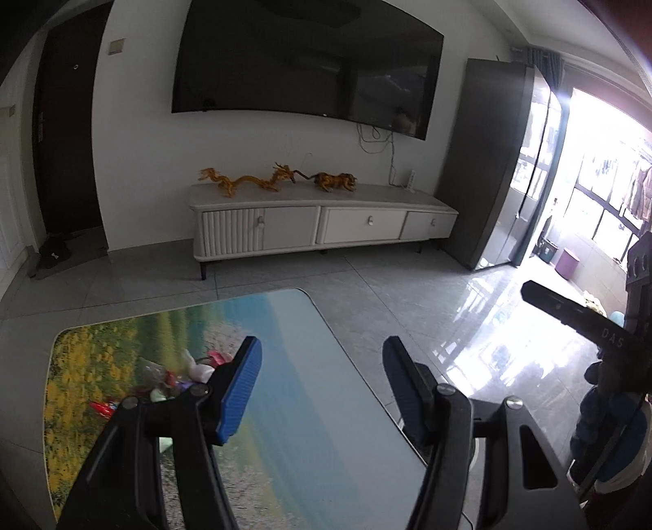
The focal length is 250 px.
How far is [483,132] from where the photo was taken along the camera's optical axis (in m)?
1.37

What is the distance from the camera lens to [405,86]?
1171mm

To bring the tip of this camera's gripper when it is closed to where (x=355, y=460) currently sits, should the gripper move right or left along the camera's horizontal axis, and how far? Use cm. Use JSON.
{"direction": "right", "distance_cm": 4.4}

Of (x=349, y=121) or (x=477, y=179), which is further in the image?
(x=477, y=179)

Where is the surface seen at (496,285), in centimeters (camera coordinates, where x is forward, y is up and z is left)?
(167.4, -9.0, -140.9)

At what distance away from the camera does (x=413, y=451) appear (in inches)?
10.98

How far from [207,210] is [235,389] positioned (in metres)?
1.06

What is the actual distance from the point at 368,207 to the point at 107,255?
1.67 metres

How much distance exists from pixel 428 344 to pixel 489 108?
1.75m

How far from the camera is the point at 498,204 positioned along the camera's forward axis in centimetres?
142.6

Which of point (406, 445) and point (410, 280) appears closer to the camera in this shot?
point (406, 445)

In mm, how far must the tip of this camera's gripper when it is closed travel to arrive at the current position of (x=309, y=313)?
356

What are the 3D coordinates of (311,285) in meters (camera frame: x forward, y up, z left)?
(1.308, -0.054, 0.060)

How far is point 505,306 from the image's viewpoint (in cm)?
145.9

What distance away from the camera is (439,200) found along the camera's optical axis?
6.282 ft

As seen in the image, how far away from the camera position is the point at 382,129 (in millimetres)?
1397

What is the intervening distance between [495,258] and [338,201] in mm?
1560

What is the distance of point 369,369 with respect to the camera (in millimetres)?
935

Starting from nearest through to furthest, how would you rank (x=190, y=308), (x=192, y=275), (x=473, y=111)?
1. (x=190, y=308)
2. (x=192, y=275)
3. (x=473, y=111)

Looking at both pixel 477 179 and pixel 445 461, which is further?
pixel 477 179

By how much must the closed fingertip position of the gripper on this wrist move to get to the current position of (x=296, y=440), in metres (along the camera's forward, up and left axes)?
(0.151, -0.187, 0.035)

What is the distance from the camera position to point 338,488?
0.759 ft

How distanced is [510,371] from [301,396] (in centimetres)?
126.7

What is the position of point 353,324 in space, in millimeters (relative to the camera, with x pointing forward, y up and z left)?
(1126, -226, -140)

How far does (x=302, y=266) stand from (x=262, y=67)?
111.1cm

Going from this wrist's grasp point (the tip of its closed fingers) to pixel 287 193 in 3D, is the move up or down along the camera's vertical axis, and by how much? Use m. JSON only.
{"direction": "up", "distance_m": 0.440}

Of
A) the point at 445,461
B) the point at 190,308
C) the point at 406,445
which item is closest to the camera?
the point at 445,461
